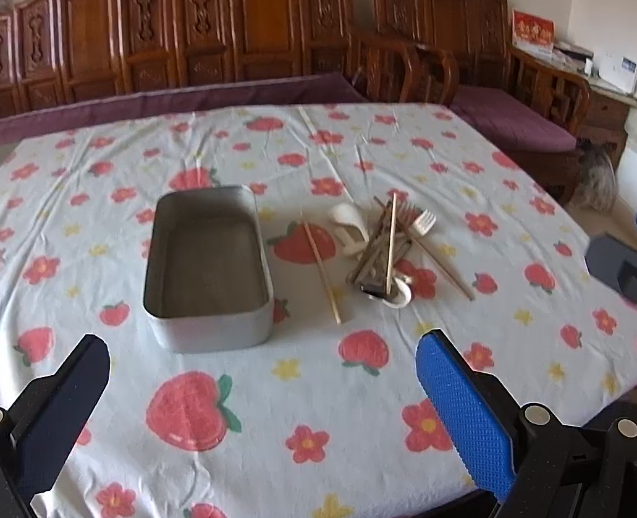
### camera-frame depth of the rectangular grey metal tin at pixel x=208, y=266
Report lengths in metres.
0.43

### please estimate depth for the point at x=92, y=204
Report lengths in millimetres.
512

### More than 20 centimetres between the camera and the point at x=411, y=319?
yes

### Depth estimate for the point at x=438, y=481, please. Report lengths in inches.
11

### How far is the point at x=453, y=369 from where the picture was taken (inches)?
4

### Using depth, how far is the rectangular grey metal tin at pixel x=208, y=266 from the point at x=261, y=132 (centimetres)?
38

